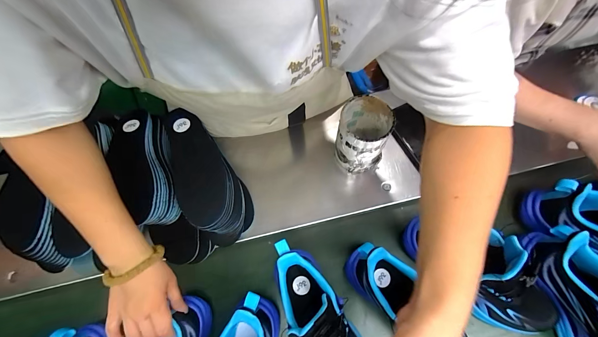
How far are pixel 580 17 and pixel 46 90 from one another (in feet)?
2.139

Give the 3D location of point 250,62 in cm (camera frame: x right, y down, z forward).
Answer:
(-4.3, -9.5, 23.9)

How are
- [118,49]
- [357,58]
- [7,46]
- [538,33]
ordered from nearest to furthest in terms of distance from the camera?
[7,46] → [118,49] → [357,58] → [538,33]

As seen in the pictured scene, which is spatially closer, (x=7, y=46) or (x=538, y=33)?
(x=7, y=46)

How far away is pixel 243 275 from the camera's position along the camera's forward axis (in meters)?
0.461

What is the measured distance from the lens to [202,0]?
7.49 inches

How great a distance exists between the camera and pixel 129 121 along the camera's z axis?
0.449 m

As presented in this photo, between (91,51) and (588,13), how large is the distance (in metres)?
0.623

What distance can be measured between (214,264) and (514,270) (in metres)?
0.425

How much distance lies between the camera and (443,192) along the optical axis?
0.235m

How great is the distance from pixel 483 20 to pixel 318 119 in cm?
36.1

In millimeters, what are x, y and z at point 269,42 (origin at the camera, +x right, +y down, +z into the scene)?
(-25, -107, 228)

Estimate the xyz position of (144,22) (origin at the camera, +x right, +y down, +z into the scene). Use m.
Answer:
(-0.120, -0.113, 0.207)

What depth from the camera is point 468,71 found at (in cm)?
21.1

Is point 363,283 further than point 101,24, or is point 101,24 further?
point 363,283

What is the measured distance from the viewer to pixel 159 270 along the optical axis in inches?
13.65

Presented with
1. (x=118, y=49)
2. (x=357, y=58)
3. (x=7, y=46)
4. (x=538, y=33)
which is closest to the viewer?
(x=7, y=46)

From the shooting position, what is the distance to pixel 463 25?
199mm

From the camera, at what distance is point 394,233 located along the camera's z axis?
47.4 centimetres

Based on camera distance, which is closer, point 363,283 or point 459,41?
point 459,41

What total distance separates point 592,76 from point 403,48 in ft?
2.111

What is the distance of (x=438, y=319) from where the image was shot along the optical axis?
199mm

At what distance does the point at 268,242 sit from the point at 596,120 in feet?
1.808
